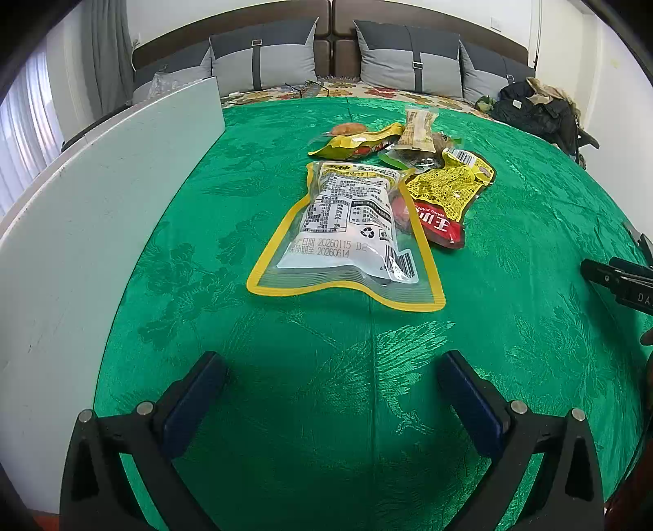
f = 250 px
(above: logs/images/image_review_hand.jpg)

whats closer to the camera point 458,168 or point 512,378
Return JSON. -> {"answer": "point 512,378"}
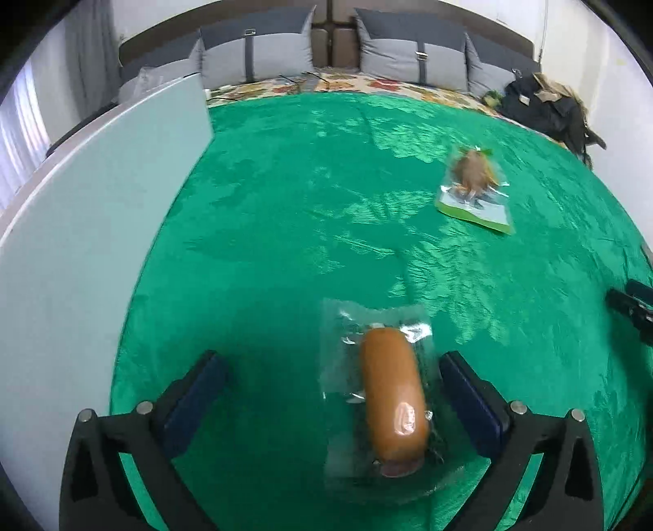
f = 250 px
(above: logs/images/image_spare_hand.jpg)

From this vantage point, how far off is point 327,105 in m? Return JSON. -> {"answer_m": 0.338}
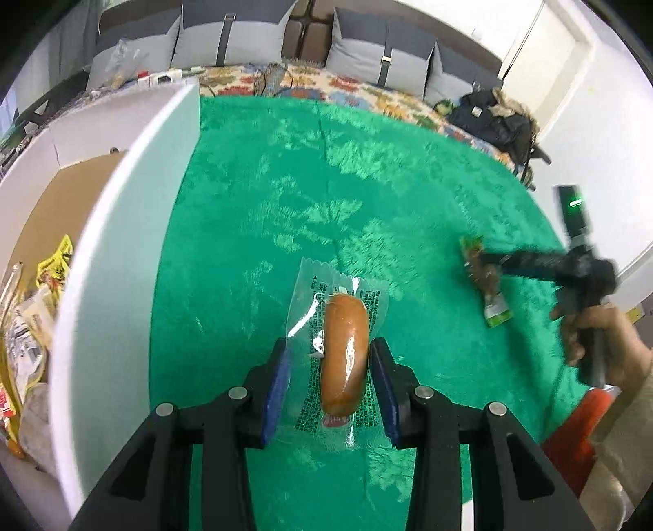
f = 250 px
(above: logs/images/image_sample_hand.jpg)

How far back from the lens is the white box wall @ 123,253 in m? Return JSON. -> {"answer_m": 0.127}
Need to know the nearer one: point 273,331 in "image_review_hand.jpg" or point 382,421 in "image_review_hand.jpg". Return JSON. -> {"answer": "point 382,421 in \"image_review_hand.jpg\""}
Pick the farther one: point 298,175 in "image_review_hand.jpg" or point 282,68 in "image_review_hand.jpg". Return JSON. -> {"answer": "point 282,68 in \"image_review_hand.jpg\""}
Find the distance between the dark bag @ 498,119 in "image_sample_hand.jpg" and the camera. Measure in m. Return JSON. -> {"answer_m": 0.937}
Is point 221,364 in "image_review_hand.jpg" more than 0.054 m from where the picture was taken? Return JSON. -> {"answer": true}
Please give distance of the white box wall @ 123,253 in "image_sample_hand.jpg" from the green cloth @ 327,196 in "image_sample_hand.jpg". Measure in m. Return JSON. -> {"answer_m": 0.233}
